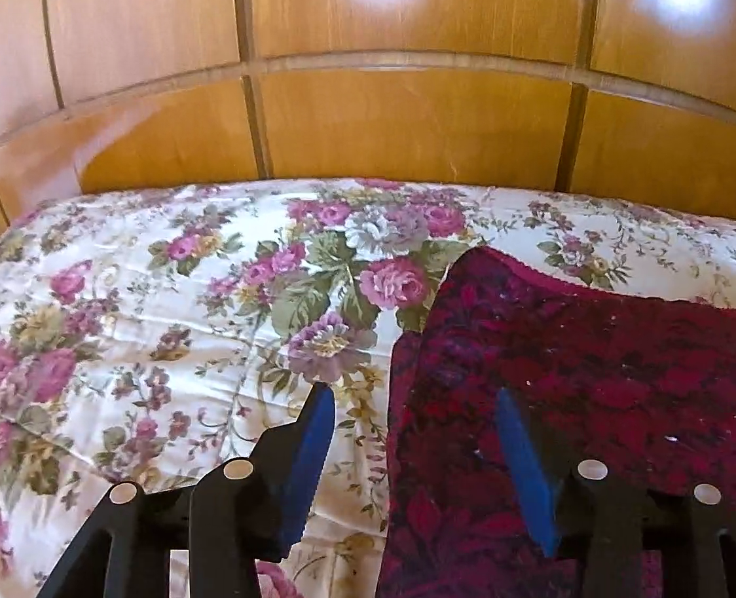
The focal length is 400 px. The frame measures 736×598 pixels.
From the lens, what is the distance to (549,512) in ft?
0.220

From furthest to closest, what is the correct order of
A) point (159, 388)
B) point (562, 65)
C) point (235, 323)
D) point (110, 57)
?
point (110, 57) → point (562, 65) → point (235, 323) → point (159, 388)

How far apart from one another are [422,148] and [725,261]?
369mm

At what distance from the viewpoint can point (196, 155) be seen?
0.503m

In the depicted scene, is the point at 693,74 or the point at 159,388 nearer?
the point at 159,388

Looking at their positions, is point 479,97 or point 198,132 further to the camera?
point 198,132

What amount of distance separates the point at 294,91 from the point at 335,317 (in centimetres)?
30.7

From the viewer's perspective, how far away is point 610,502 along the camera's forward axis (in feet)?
0.198

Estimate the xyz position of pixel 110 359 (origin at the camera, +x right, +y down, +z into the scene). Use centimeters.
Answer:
(-19.8, 4.6, 26.0)

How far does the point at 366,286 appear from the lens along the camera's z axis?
0.992 feet

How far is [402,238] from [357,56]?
0.760ft

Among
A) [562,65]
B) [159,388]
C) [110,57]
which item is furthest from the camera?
[110,57]

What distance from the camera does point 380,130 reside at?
1.473 ft

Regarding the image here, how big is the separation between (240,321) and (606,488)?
0.870 feet

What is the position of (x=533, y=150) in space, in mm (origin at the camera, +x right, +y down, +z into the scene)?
(195, -178, 428)

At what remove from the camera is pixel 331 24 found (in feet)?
1.220

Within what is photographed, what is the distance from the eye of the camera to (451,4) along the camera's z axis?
336 mm

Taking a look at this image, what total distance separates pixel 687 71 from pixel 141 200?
2.240ft

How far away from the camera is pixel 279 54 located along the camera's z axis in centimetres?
40.3

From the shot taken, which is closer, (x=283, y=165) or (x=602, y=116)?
(x=602, y=116)

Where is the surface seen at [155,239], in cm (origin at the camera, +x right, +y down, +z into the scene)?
(-21.8, -5.9, 36.7)

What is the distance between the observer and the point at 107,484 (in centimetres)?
18.7

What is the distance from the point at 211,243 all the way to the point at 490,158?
328 millimetres
